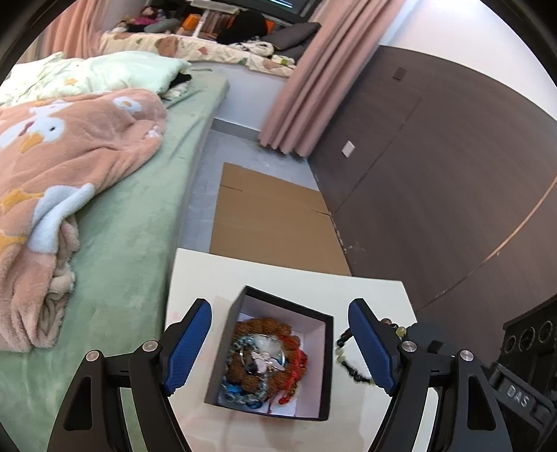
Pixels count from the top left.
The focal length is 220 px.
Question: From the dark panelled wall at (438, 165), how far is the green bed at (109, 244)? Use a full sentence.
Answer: distance from the dark panelled wall at (438, 165) to the green bed at (109, 244) is roughly 100.8cm

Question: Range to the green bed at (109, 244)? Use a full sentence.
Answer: The distance from the camera to the green bed at (109, 244) is 21.5cm.

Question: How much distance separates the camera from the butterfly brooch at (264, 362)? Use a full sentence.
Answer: From where the picture was taken, the butterfly brooch at (264, 362) is about 17.8cm away.

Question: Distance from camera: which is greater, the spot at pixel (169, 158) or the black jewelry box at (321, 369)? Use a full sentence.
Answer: Comparing how far the spot at pixel (169, 158) and the black jewelry box at (321, 369) are from the camera, the farther is the spot at pixel (169, 158).

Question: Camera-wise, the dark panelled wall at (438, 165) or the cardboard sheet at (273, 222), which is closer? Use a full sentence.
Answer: Of the cardboard sheet at (273, 222) and the dark panelled wall at (438, 165), the one nearer the lens is the dark panelled wall.

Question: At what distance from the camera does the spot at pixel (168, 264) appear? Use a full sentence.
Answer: From the viewpoint of this photo, the spot at pixel (168, 264) is 25.6cm away.

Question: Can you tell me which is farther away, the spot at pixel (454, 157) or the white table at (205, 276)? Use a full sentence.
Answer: Seen from the camera, of the spot at pixel (454, 157) and the white table at (205, 276) the further one is the spot at pixel (454, 157).

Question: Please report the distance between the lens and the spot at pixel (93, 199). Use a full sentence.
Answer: Seen from the camera, the spot at pixel (93, 199) lies at a depth of 23.9cm.

